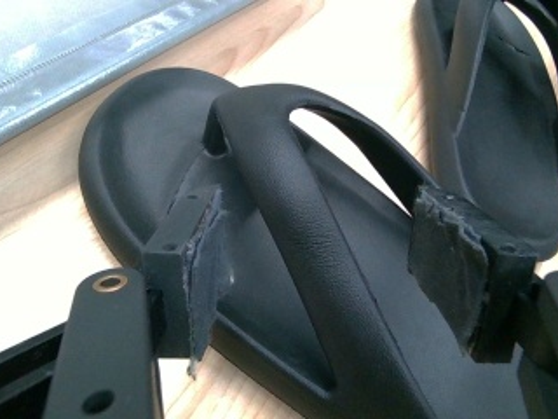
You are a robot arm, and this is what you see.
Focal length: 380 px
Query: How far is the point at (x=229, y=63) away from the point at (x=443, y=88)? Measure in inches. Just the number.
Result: 5.7
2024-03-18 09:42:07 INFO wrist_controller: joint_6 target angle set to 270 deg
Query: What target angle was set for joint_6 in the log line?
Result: 270 deg
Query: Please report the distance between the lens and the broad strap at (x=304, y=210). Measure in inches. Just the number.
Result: 5.3
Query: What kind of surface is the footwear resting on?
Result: It is resting on a light-coloured surface with a wood grain.
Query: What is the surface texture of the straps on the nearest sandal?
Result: Fine, leather-like grain
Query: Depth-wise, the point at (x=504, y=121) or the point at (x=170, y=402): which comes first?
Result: point at (x=170, y=402)
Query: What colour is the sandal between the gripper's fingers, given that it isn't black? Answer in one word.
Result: Black
